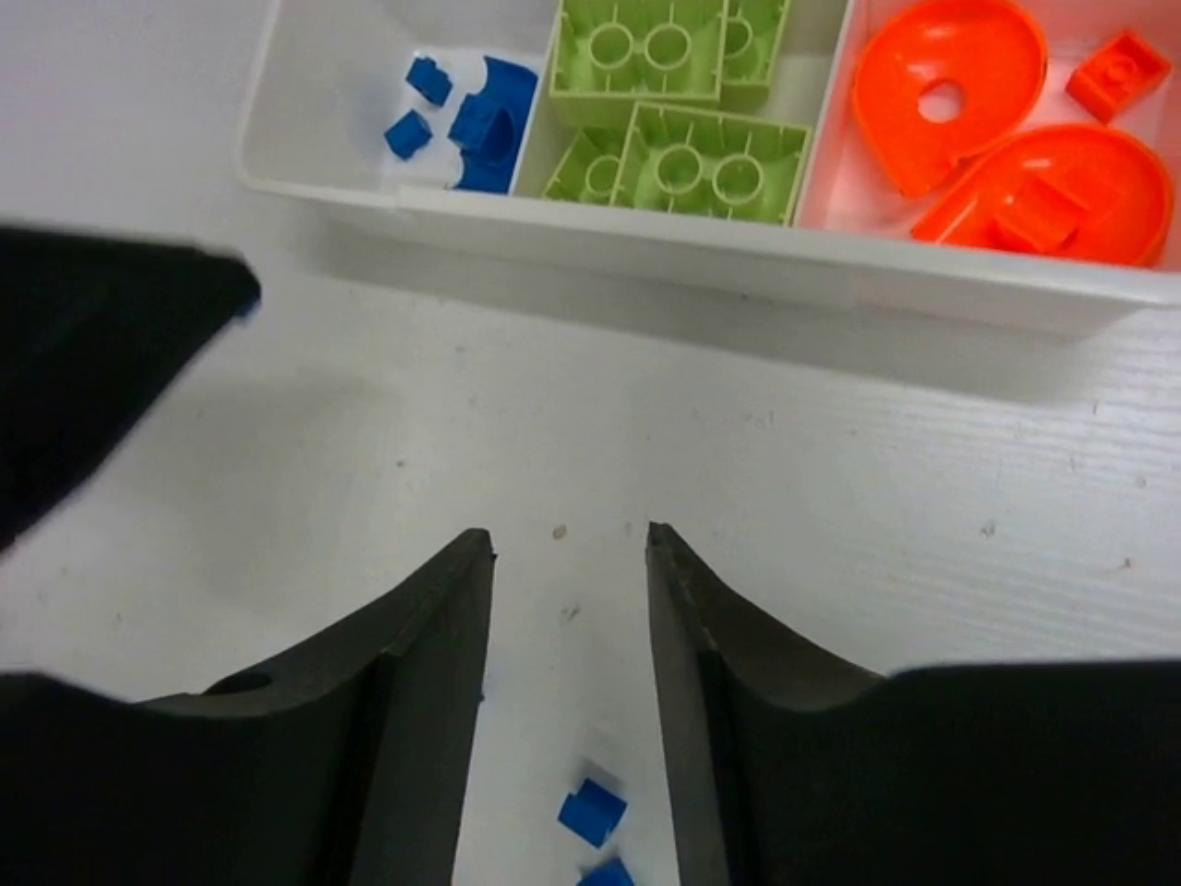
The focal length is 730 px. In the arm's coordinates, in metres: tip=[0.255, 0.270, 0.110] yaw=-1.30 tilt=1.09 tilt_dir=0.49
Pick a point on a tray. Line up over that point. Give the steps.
Tray: at (739, 259)
Where the gripper would land: (687, 553)
Gap right in the image ≈ 0.031 m
Gap up in the image ≈ 0.070 m
Image right, in the arm's axes = (cos(yaw), sin(yaw)) = (cos(-1.30), sin(-1.30)) = (0.267, -0.964)
Image up, in the arm's axes = (-sin(yaw), cos(yaw)) = (0.964, 0.267)
Move = gap right × image right + gap up × image up = 0.031 × (0.267, -0.964) + 0.070 × (0.964, 0.267) = (0.076, -0.011) m
New position = tip + move = (0.255, 0.270) + (0.076, -0.011) = (0.331, 0.259) m
Length of the move = √(0.076² + (-0.011)²) = 0.077 m
Already lined up (within 0.02 m)? 0.077 ≥ 0.02, so no
